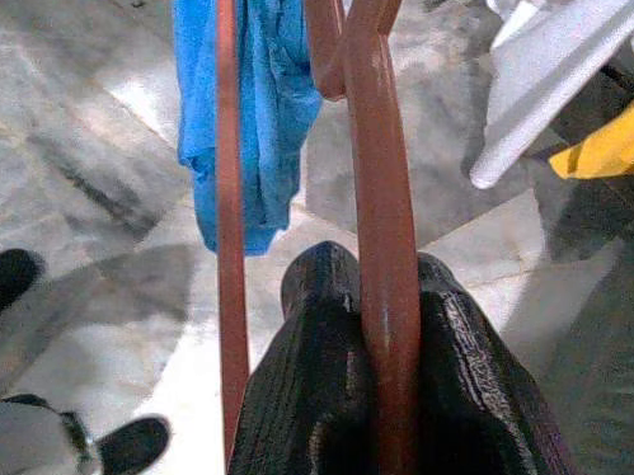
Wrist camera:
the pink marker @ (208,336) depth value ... Not in the image
